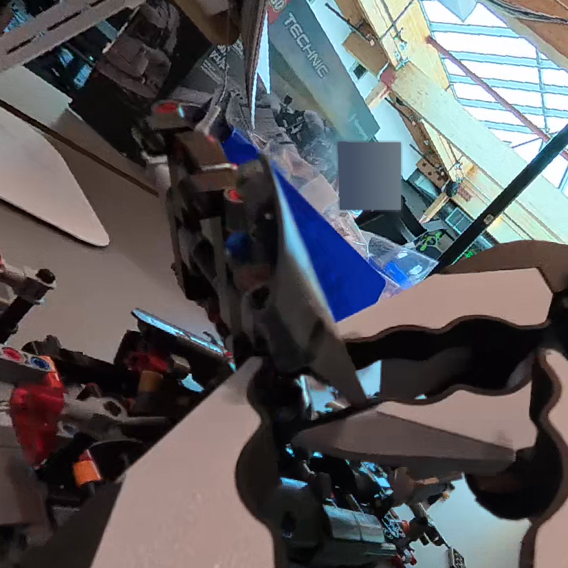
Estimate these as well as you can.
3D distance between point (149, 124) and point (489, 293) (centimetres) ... 11
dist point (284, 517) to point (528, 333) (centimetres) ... 11
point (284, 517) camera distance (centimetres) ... 18
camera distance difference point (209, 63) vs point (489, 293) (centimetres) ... 52
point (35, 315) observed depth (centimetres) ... 28
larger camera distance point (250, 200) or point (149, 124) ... point (149, 124)
